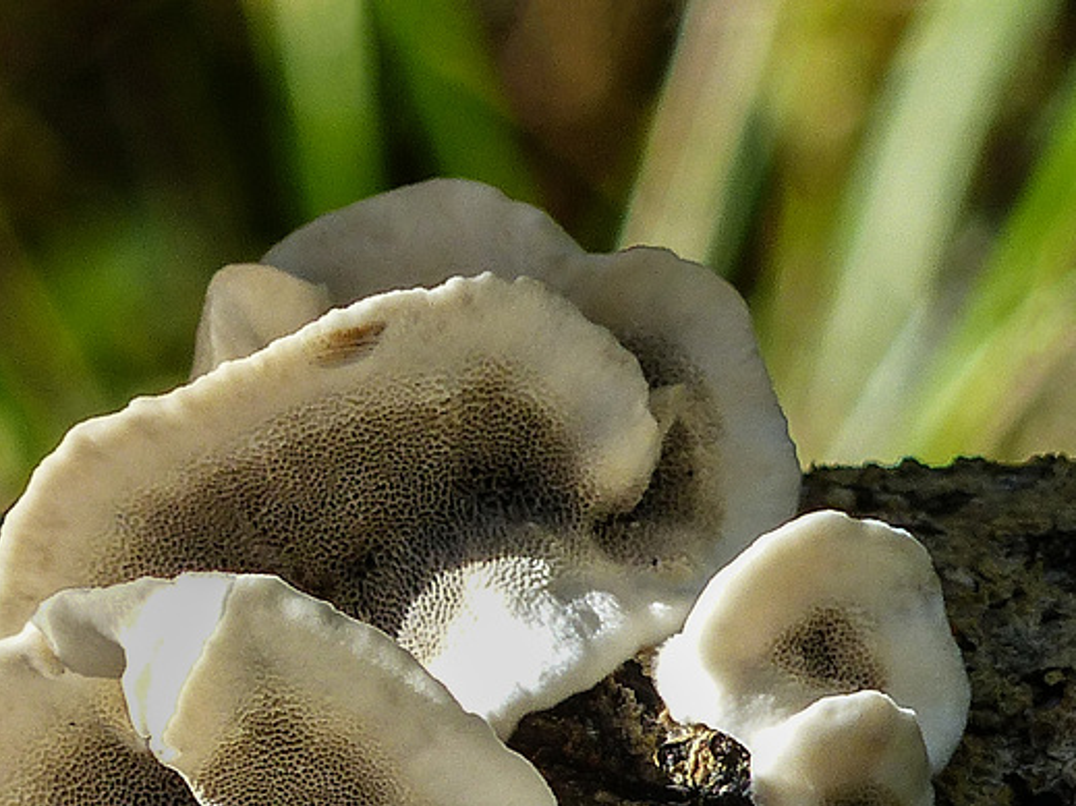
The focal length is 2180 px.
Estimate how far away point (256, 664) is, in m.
0.11
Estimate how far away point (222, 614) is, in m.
0.11
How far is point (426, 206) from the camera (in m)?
0.13
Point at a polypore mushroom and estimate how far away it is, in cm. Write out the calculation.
Location: (440, 448)
Edge pixels: (36, 479), (782, 417)
Apparent size = sqrt((782 - 36)**2 + (479 - 417)**2) = 749 px
True size ~ 4.2 cm
Distance = focal length * true size / apparent size = 2180 * 4.2 / 749 = 12.2 cm
